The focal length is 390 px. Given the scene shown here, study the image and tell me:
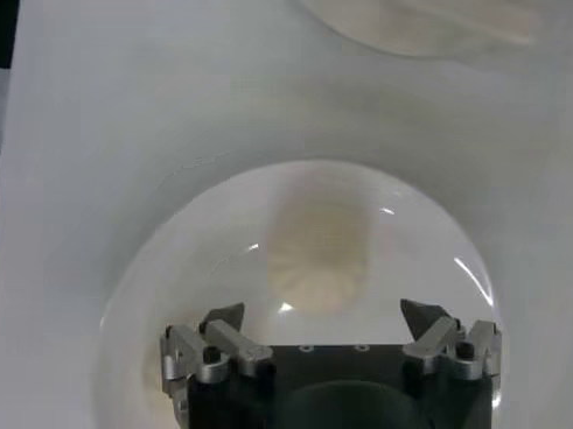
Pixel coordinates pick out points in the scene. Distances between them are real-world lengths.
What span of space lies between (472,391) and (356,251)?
166mm

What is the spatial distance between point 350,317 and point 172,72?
0.23 m

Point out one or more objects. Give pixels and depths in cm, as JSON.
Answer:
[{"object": "white plate", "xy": [166, 303], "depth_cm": 27.7}]

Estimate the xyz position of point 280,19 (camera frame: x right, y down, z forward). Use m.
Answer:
(-0.004, -0.152, 0.301)

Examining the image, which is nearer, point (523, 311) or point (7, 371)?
point (7, 371)

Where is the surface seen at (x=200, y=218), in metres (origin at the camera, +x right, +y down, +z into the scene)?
(-0.060, 0.003, 0.273)

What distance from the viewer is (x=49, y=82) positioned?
279 mm

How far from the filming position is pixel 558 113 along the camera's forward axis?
33.3 cm

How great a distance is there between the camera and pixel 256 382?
14.5cm

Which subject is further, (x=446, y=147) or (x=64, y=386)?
(x=446, y=147)

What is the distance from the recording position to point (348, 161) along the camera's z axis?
1.011 feet

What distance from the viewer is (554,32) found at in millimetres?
333

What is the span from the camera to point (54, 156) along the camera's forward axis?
279mm

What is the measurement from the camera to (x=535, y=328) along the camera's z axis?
1.089 feet

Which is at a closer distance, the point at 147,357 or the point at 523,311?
the point at 147,357

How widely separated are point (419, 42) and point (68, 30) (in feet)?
0.88

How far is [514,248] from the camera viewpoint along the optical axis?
32.8 centimetres

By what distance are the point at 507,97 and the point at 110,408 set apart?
15.68 inches
